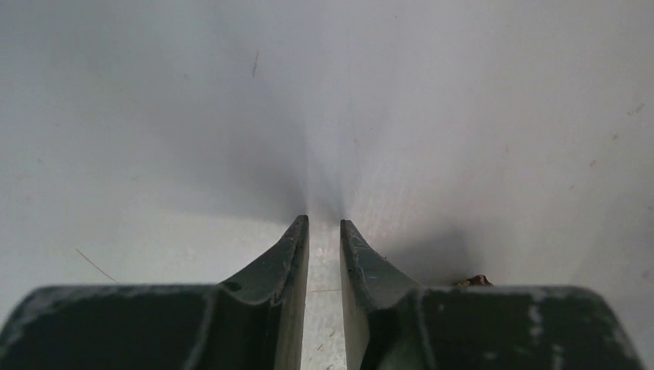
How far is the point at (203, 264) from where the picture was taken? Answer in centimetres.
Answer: That's 15.2 centimetres.
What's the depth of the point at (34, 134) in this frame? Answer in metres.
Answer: I'd estimate 0.118 metres.
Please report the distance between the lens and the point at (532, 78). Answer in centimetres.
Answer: Its depth is about 14.3 centimetres.
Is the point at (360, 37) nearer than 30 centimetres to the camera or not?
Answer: yes
